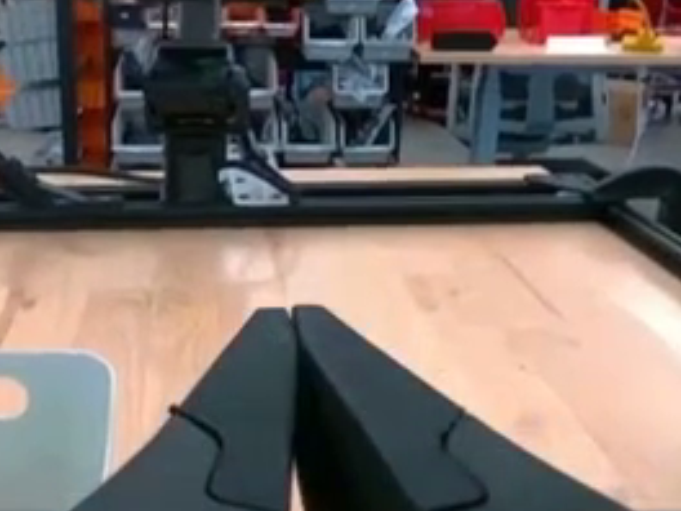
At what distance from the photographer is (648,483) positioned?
43.2 cm

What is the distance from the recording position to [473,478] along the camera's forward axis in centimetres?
6.5

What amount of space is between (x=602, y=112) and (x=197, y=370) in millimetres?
2909

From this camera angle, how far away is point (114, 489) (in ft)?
0.198

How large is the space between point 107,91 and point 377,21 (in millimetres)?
797

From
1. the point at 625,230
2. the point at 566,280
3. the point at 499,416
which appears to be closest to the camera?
the point at 499,416

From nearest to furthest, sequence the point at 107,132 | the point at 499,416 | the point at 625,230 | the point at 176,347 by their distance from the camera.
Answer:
1. the point at 499,416
2. the point at 176,347
3. the point at 625,230
4. the point at 107,132

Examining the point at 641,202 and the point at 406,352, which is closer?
the point at 406,352

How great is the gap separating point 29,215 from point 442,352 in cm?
38.4

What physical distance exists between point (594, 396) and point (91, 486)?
29.0 cm

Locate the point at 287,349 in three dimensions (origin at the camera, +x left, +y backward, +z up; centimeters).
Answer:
(0.6, -9.0, -1.0)

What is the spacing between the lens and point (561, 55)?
7.815ft

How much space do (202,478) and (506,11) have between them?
2.912 m

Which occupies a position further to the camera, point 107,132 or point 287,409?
point 107,132

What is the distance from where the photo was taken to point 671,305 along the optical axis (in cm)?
63.2

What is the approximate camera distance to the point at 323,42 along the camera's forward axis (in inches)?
88.09

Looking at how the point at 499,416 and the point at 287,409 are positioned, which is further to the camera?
the point at 499,416

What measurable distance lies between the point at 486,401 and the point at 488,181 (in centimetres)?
39.4

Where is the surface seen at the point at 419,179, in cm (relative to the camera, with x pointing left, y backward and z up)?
(-7.5, -85.8, 7.7)

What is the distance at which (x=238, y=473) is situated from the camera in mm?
63

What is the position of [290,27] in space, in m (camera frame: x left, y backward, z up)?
(0.142, -2.263, 0.627)

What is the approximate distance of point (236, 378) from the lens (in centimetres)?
8.2

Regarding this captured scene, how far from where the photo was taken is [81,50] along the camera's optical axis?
232.3 centimetres
